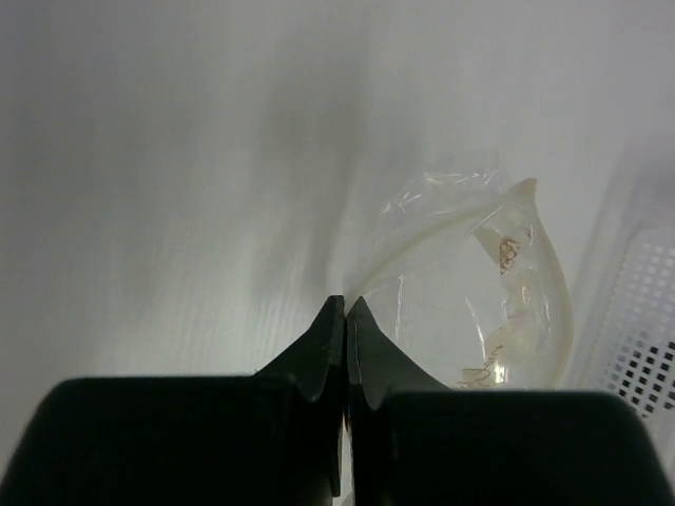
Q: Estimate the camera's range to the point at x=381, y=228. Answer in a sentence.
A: The estimated depth of the point at x=381, y=228 from the camera is 265 millimetres.
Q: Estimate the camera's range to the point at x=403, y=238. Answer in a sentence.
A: The estimated depth of the point at x=403, y=238 from the camera is 270 millimetres.
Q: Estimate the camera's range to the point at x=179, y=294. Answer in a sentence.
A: The estimated depth of the point at x=179, y=294 from the camera is 215 millimetres.
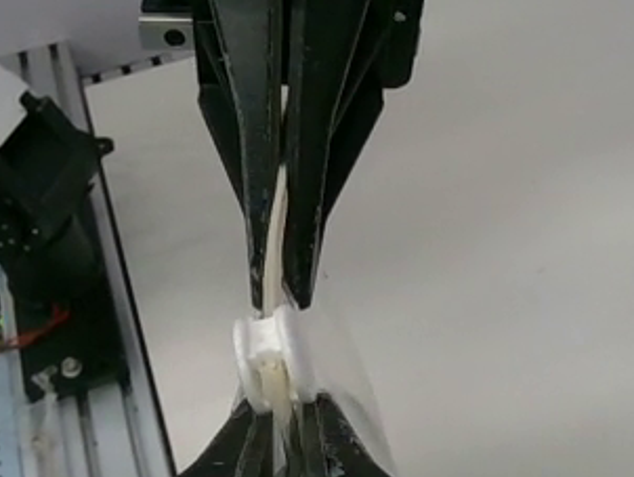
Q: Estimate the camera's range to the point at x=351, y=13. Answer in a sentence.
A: The estimated depth of the point at x=351, y=13 from the camera is 179 millimetres.
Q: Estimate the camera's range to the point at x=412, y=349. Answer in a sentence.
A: The estimated depth of the point at x=412, y=349 from the camera is 538 millimetres.
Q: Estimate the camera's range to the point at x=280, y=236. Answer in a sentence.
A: The estimated depth of the point at x=280, y=236 from the camera is 181 millimetres.
